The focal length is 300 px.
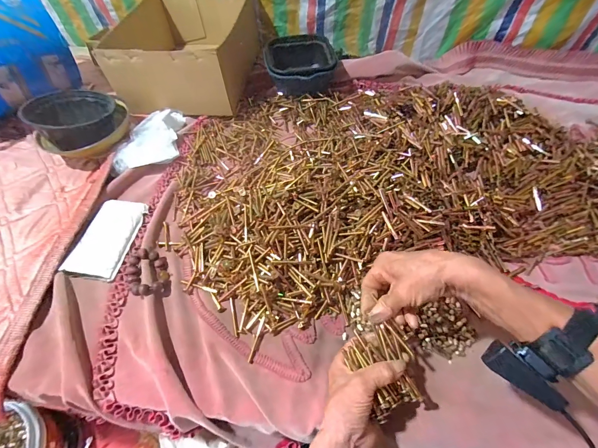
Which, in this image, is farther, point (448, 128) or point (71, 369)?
point (448, 128)

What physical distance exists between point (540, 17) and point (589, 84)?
283 mm

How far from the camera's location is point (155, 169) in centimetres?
65.9

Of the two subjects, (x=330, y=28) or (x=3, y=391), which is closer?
(x=3, y=391)

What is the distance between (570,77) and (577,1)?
210 millimetres

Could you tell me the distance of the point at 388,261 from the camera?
37.1 cm

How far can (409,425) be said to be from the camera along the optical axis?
39.4 cm

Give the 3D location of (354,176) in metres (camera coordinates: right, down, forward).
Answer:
(0.101, -0.087, 0.541)

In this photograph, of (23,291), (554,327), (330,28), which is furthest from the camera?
(330,28)

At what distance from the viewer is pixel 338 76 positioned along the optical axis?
2.738ft

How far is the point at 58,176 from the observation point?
0.654 metres

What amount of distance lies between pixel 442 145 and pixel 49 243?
79.4 centimetres

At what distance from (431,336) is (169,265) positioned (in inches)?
17.41

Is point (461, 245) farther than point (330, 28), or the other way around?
point (330, 28)

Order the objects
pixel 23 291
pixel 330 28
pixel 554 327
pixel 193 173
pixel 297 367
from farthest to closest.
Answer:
pixel 330 28 > pixel 193 173 > pixel 23 291 > pixel 297 367 > pixel 554 327

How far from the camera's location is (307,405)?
40.5cm

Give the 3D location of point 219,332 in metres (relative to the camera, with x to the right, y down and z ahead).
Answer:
(-0.119, 0.163, 0.444)

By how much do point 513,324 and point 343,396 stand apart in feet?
0.640

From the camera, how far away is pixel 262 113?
0.770 m

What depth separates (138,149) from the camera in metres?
0.651

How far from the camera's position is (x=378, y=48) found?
903 millimetres

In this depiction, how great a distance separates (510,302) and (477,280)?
3.4 cm

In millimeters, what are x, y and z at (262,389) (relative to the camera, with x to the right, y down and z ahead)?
(-51, 230, 411)
